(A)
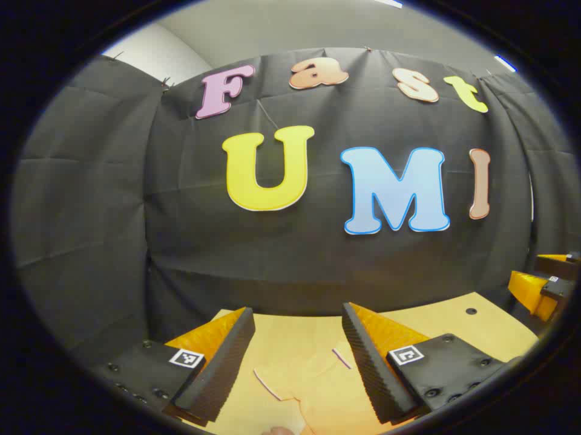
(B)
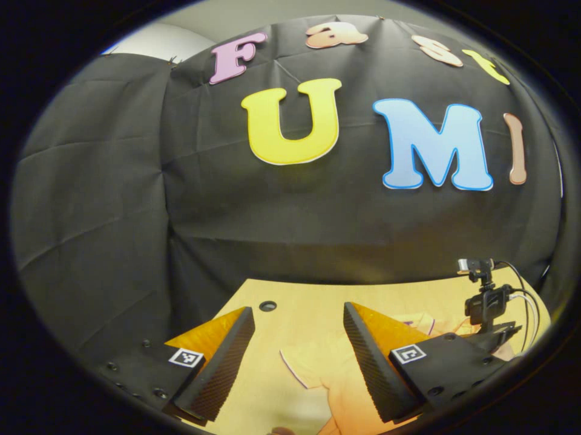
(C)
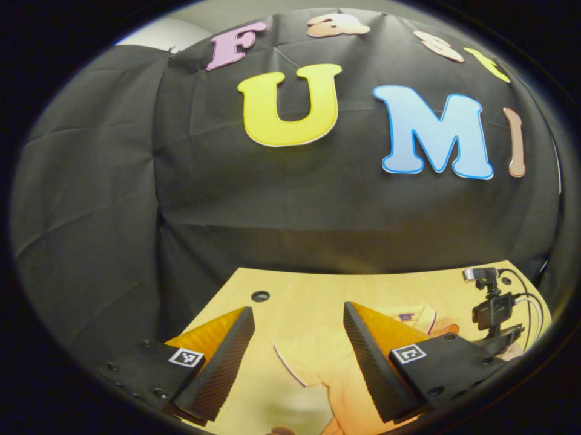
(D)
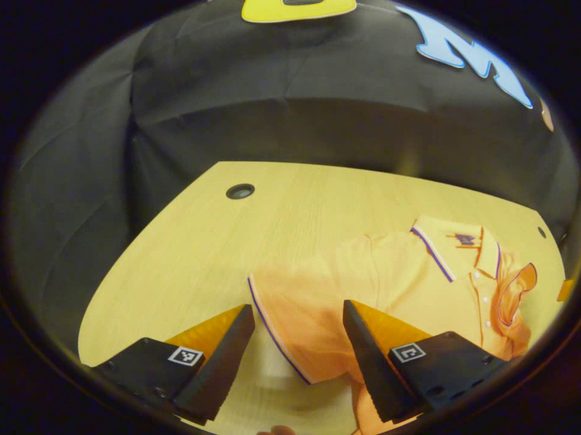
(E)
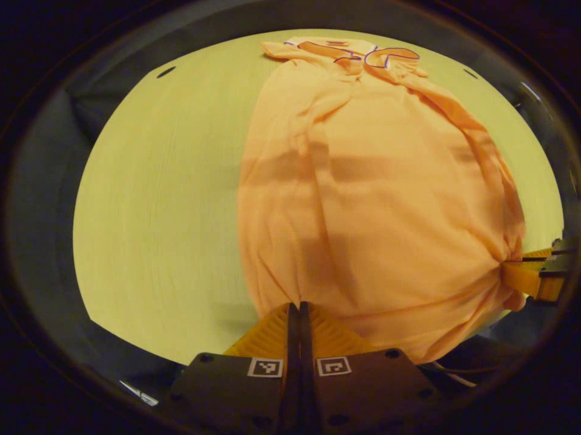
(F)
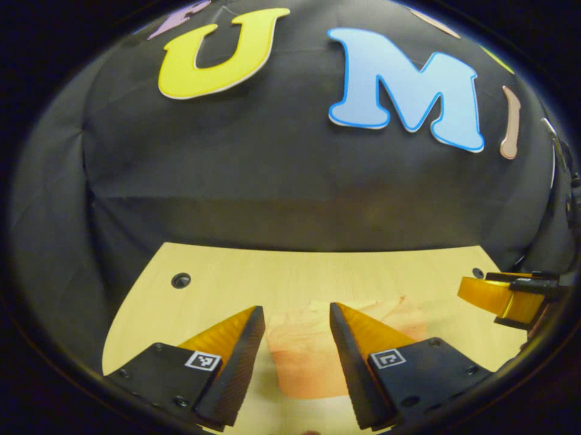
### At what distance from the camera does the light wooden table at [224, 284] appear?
475 mm

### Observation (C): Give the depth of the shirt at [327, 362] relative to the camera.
291 mm

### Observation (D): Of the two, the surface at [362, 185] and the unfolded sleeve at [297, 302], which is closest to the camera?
the unfolded sleeve at [297, 302]

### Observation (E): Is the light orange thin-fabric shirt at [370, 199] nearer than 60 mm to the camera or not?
no

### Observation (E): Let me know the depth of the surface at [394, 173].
139 mm

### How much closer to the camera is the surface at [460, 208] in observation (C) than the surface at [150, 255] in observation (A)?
383 mm

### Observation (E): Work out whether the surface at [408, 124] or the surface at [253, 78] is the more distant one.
the surface at [253, 78]

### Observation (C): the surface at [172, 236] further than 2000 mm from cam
no

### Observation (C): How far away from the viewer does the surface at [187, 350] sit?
68 mm

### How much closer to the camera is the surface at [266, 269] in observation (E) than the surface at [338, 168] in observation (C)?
444 mm

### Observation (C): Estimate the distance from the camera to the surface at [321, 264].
671 mm

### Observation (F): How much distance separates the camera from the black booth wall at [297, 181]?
456 mm

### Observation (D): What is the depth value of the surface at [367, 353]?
73 mm

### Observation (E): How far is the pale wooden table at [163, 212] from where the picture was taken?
167 mm

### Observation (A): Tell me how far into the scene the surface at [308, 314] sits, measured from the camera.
722 mm

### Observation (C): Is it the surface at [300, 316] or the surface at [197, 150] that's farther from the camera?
the surface at [197, 150]

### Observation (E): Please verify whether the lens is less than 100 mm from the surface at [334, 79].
no

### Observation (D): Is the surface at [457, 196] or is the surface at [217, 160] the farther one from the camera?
the surface at [217, 160]

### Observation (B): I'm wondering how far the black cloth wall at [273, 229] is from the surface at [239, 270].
285 mm

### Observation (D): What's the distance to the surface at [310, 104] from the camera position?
374 mm

